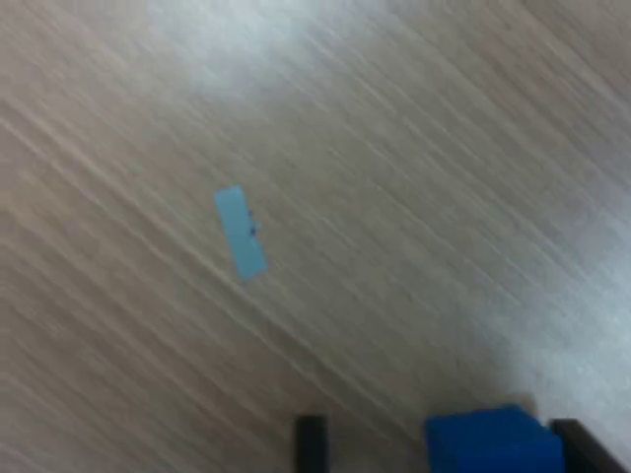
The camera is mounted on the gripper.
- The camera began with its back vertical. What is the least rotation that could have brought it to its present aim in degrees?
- 85°
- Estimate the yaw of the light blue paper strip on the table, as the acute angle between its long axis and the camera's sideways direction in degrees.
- 72°
